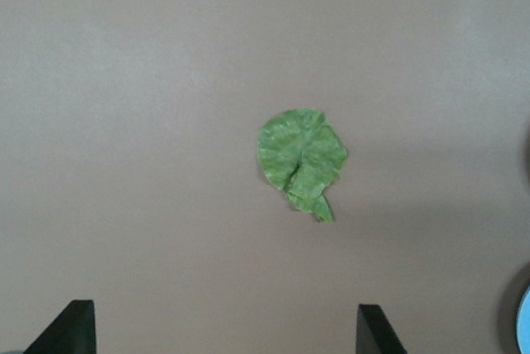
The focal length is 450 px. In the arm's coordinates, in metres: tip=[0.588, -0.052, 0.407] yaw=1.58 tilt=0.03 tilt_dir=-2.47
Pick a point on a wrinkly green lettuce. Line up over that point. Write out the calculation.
Wrinkly green lettuce: at (301, 153)
Where the gripper would land: (253, 185)
Gap right in the picture ≈ 0.061 m
Gap up in the picture ≈ 0.039 m
Picture right, in the arm's axes = (cos(yaw), sin(yaw)) = (cos(1.58), sin(1.58)) = (-0.009, 1.000)
Picture up, in the arm's axes = (-sin(yaw), cos(yaw)) = (-1.000, -0.009)
Move = gap right × picture right + gap up × picture up = 0.061 × (-0.009, 1.000) + 0.039 × (-1.000, -0.009) = (-0.040, 0.061) m
Target = tip + move = (0.588, -0.052) + (-0.040, 0.061) = (0.548, 0.009) m
Length of the move = √((-0.040)² + 0.061²) = 0.073 m
Lined up before moving (within 0.02 m)? 0.073 ≥ 0.02, so no
